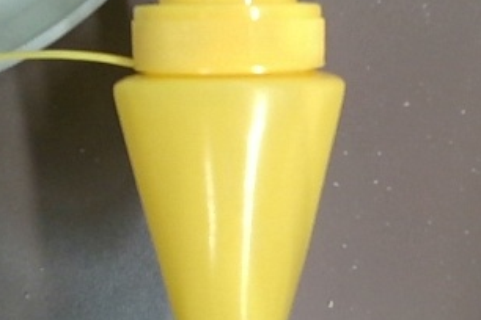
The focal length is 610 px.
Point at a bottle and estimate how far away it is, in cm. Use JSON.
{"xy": [228, 109], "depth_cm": 10.8}
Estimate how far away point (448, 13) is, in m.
0.24
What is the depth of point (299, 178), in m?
0.12
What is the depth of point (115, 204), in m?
0.21
